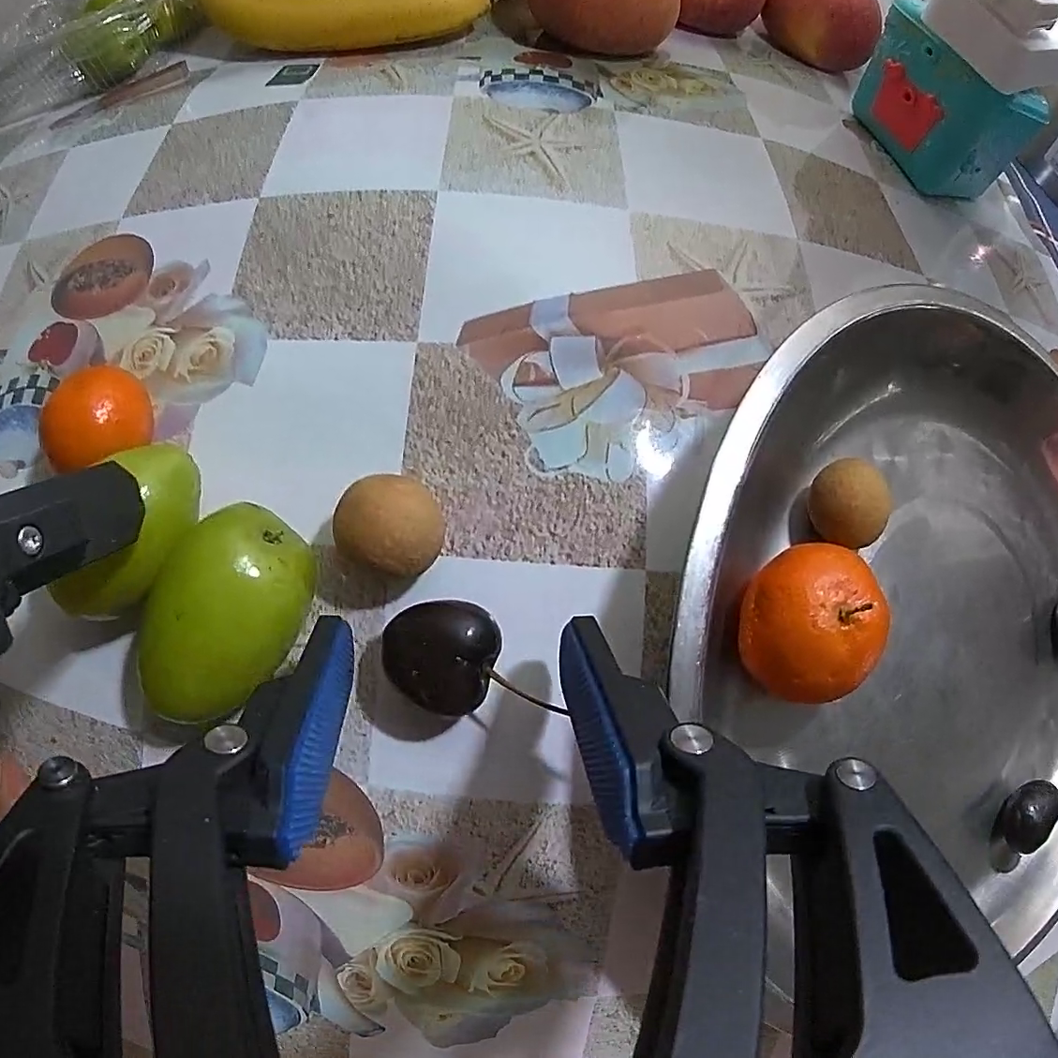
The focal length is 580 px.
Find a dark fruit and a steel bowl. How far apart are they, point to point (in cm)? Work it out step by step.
Dark fruit: at (440, 649), depth ≈ 12.1 cm
Steel bowl: at (883, 404), depth ≈ 14.5 cm
Offset across the image ≈ 15.4 cm
Depth offset = 14.5 - 12.1 = 2.4 cm
Total distance = √(offset across the image² + depth offset²) = √(15.4² + 2.4²) = 15.6 cm
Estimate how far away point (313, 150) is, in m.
0.19
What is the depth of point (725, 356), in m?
0.16
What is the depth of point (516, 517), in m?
0.15
